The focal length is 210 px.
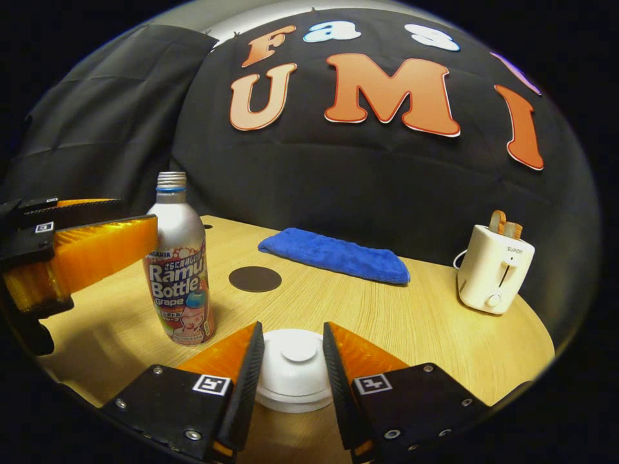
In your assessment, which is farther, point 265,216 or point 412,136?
point 265,216

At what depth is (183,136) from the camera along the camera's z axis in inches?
26.68

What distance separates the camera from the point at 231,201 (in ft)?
2.283

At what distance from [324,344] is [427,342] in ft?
0.682

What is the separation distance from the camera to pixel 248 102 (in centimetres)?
56.0

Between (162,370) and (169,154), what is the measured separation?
92.8 cm

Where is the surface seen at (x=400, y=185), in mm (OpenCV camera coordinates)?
(237, -134, 484)

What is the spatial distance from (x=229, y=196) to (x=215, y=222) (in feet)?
0.405

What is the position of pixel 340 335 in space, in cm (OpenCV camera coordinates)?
(2.3, 7.8, 12.1)

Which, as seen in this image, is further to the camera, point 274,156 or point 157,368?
point 274,156

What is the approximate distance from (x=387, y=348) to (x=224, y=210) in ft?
2.325

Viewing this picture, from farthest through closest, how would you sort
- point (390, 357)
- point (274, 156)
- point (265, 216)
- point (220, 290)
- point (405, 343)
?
point (265, 216) > point (274, 156) > point (220, 290) > point (405, 343) > point (390, 357)

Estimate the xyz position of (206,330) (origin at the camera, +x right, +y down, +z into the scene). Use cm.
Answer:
(-11.6, 12.9, 19.0)

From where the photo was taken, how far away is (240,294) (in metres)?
0.314

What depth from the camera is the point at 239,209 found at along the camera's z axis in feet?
2.277

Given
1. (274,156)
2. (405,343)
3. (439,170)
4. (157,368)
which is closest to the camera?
(157,368)

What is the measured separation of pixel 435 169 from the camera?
1.399ft

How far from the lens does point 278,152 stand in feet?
1.885

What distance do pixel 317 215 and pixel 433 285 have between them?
1.265ft

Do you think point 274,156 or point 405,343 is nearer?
point 405,343

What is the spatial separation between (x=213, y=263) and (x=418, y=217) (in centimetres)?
52.0

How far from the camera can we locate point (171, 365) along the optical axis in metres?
0.138

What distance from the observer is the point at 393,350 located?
0.695 feet
